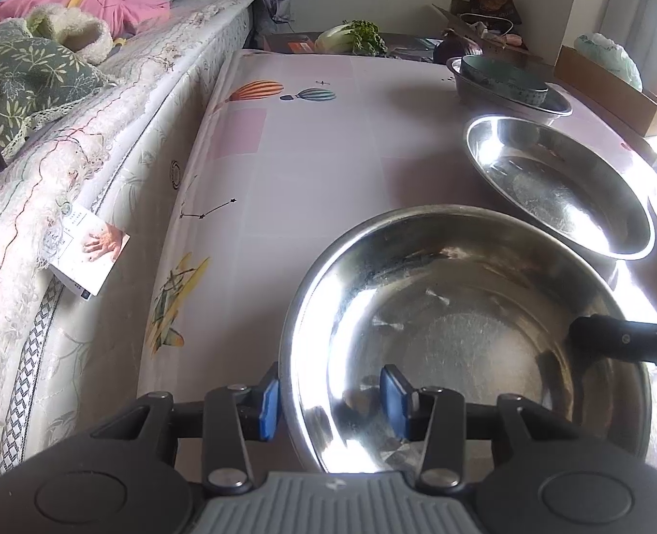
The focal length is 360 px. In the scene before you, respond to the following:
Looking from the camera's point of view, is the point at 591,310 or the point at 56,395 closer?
the point at 591,310

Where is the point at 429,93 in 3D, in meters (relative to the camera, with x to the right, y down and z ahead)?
(0.128, -0.226, 0.414)

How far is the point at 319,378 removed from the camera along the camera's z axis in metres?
0.15

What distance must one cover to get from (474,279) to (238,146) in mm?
231

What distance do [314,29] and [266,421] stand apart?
1981mm

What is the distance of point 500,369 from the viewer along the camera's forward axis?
172 mm

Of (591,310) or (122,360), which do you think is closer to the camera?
(591,310)

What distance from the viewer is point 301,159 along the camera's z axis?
293 mm

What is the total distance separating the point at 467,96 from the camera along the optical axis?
0.37m

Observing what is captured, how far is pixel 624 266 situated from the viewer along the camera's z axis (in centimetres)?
23.6

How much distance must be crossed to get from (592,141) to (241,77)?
20.00 inches

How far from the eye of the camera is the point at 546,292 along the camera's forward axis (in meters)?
0.19

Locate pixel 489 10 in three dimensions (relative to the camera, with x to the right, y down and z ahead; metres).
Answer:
(0.806, -1.324, 1.353)

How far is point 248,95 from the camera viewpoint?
1.276 feet

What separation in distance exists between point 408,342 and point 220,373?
0.10 metres

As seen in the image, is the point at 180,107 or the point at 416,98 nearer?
the point at 416,98

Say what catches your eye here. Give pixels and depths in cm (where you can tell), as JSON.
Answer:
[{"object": "pink tablecloth", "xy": [312, 162], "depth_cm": 29.1}, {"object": "large steel plate", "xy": [467, 326], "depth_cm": 18.5}, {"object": "cardboard box", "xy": [621, 89]}]

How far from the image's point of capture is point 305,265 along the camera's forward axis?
0.22 m
